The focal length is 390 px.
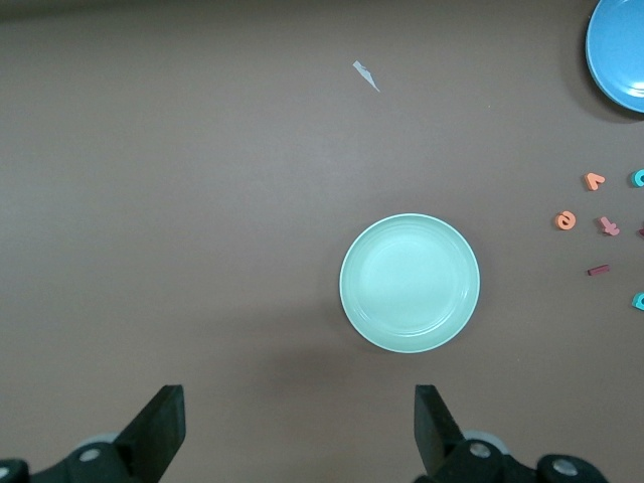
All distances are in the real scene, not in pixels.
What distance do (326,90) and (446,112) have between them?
17.4 centimetres

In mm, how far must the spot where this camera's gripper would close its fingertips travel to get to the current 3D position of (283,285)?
410

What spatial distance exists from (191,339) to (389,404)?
310 millimetres

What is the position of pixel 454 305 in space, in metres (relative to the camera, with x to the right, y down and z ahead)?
(0.186, 0.086, 0.561)

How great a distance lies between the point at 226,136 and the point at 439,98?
30.8 cm

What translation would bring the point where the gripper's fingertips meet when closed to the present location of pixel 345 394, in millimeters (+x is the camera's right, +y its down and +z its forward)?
(41, 160, 415)

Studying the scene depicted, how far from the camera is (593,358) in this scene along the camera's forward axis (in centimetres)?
57.6

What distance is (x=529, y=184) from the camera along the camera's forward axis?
1.842ft

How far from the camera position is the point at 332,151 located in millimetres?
559

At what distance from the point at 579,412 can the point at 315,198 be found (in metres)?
0.51

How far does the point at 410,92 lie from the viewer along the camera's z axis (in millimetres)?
554

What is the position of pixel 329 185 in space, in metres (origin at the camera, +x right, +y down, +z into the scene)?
(0.006, -0.087, 0.562)

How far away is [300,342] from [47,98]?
0.51 metres

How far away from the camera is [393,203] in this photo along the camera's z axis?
1.849 ft

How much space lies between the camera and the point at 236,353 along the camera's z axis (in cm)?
57.7

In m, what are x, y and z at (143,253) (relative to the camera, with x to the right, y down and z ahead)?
(-0.266, 0.010, 0.569)

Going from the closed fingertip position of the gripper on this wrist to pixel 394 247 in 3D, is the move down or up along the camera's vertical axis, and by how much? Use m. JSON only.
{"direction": "up", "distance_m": 0.061}

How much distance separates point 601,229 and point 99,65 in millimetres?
763

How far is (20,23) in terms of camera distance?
0.55 meters

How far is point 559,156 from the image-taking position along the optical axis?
0.56m

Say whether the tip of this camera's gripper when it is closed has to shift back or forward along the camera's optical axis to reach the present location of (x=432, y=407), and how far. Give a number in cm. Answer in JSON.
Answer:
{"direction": "back", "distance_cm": 3.5}

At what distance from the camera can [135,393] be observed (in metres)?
0.58
